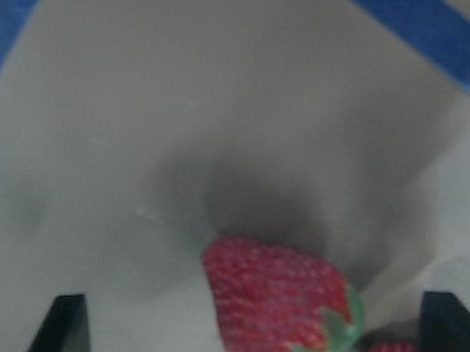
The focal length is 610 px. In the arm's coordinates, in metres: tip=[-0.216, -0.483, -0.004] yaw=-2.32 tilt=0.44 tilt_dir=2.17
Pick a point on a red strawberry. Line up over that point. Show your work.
Red strawberry: pixel (289, 312)
Going straight down, the gripper lands at: (251, 315)
Error right in the picture ~ 0.008 m
Error up in the picture ~ 0.028 m
Picture right, in the arm's axes = (cos(yaw), sin(yaw)) = (cos(-2.32), sin(-2.32)) = (-0.681, -0.732)
Picture up, in the arm's axes = (-sin(yaw), cos(yaw)) = (0.732, -0.681)
Move = error right * picture right + error up * picture up = 0.008 * (-0.681, -0.732) + 0.028 * (0.732, -0.681) = (0.015, -0.025) m
Target = tip + move = (-0.216, -0.483) + (0.015, -0.025) = (-0.201, -0.508) m
Length of the move = sqrt(0.015**2 + (-0.025)**2) = 0.029 m
Lined up to begin with (within 0.02 m)? 0.029 >= 0.02, so no
